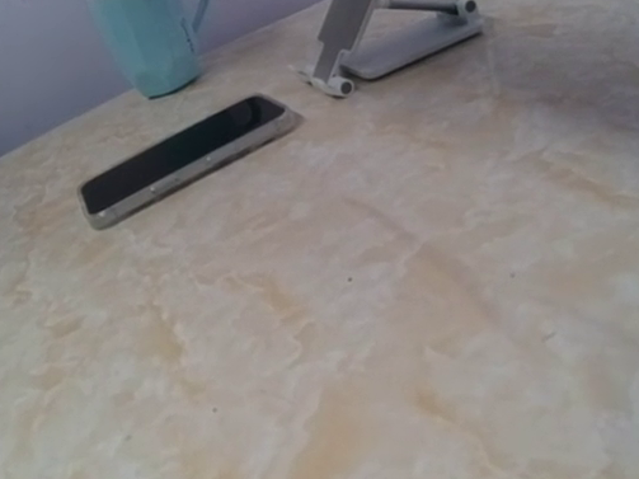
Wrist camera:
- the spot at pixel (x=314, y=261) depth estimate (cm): 29.6
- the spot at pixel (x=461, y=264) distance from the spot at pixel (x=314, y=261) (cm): 7.0
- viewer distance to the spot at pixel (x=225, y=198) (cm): 37.6
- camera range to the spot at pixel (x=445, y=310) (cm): 24.2
